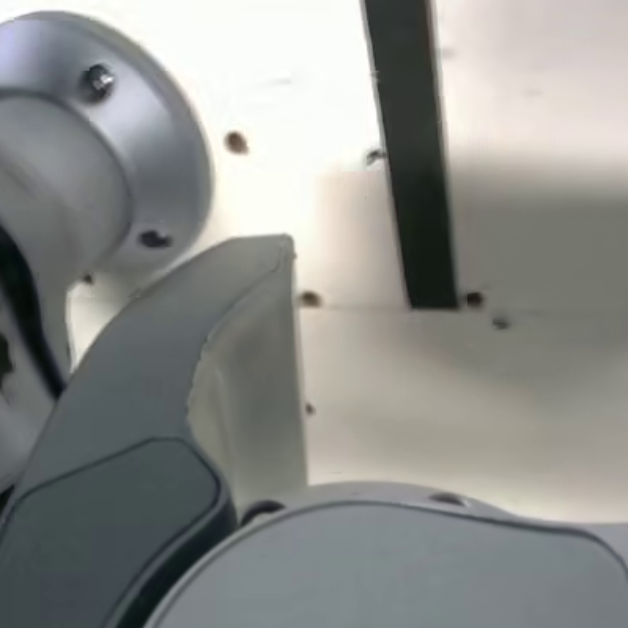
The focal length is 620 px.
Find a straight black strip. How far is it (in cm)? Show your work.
Position in the image: (405, 110)
Edge pixels: (380, 117), (440, 110)
Size in pixels = √((440 - 380)² + (117 - 110)²) = 60 px
Real size ≈ 1.9 cm
Depth = focal length · real size / size in pixels = 620 · 1.9 / 60 = 19.6 cm
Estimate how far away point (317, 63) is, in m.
0.19
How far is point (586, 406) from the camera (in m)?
0.24
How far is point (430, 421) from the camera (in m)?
0.27
